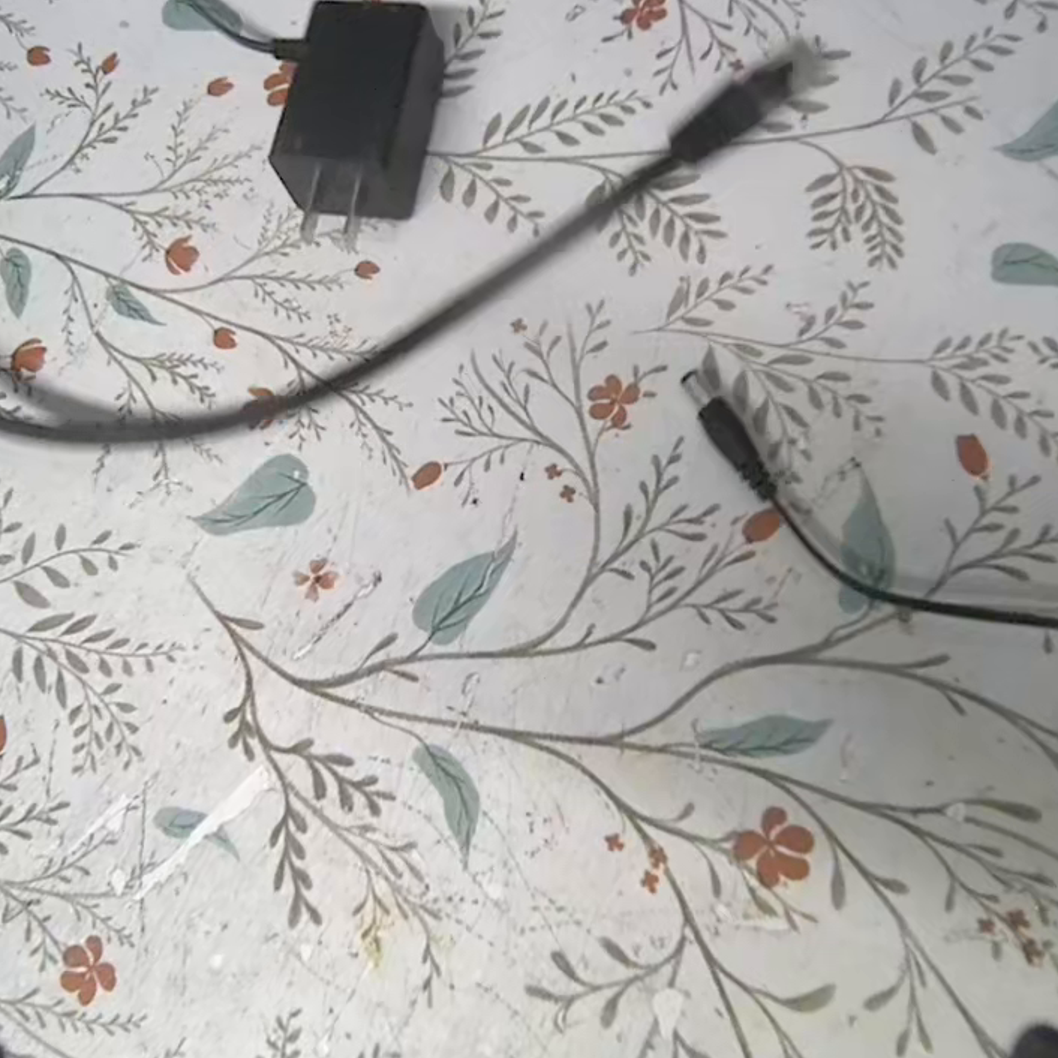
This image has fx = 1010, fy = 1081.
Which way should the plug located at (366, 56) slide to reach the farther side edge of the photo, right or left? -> right
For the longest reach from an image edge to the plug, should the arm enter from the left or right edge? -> right
